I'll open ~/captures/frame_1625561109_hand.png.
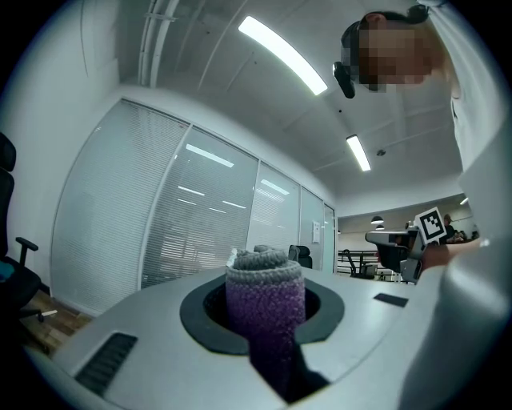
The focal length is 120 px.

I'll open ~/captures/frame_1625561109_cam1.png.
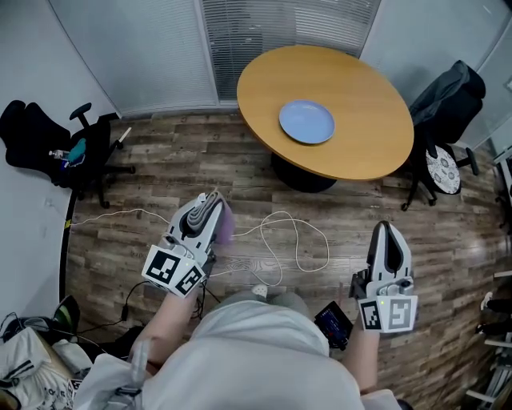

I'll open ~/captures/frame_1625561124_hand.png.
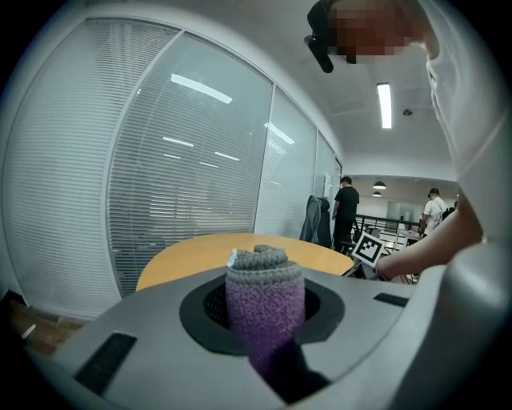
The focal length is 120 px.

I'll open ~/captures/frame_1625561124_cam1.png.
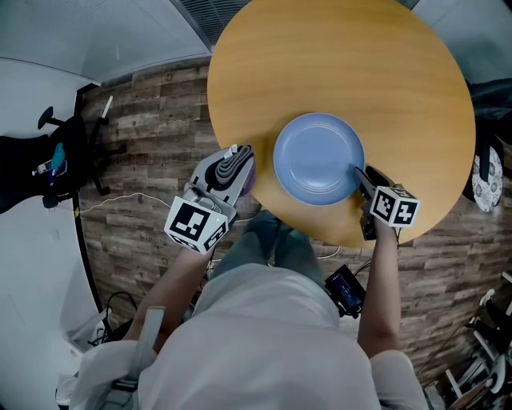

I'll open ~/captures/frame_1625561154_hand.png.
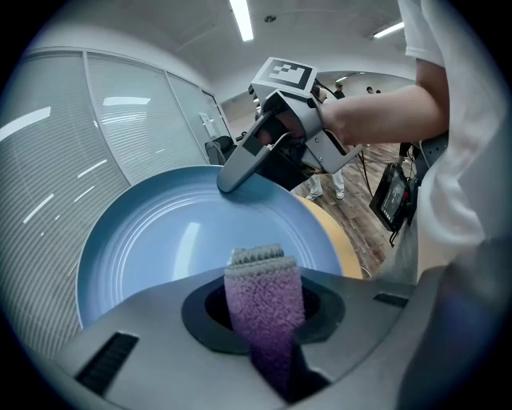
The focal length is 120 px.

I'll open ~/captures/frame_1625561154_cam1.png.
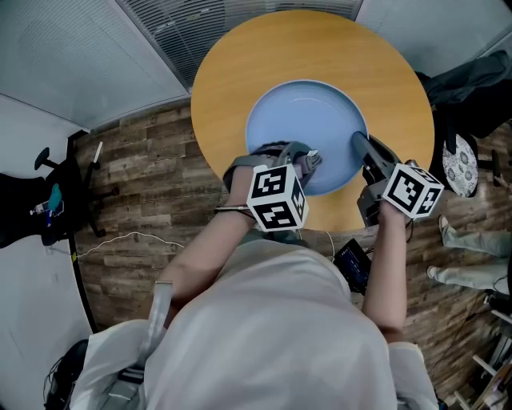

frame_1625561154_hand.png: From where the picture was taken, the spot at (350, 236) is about 0.9m away.
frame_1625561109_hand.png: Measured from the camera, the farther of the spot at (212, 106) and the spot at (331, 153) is the spot at (331, 153).
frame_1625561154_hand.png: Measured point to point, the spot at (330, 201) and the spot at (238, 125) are 4.5m apart.
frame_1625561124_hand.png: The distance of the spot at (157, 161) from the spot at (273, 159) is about 1.0m.
